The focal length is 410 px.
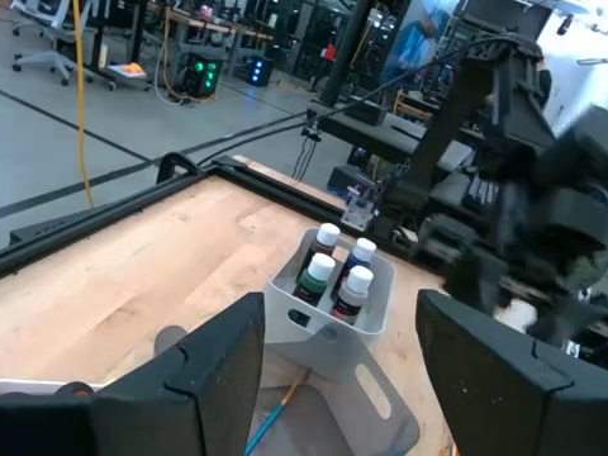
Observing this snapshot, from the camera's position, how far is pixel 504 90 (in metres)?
0.488

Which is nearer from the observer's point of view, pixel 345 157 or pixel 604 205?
pixel 604 205

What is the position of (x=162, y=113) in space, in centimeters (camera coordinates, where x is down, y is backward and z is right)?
(-104.6, -373.6, -129.1)

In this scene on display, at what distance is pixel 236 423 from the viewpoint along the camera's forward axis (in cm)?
7.7

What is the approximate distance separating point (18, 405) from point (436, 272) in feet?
2.747

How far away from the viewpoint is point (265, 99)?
5.312m

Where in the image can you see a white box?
(373, 321)

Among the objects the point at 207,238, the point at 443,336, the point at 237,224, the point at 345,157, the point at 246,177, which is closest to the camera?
the point at 443,336

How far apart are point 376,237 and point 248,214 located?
0.869ft

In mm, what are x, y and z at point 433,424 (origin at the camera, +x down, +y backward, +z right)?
(219, -451, 144)

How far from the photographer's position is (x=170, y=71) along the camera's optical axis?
4.402m

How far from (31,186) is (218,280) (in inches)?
77.68

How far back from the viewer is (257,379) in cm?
9.5

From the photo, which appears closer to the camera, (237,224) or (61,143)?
(237,224)

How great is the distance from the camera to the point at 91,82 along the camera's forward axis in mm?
3776

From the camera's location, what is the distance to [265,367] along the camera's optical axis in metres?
0.429

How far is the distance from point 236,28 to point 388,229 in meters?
4.629

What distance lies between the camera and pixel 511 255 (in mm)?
347
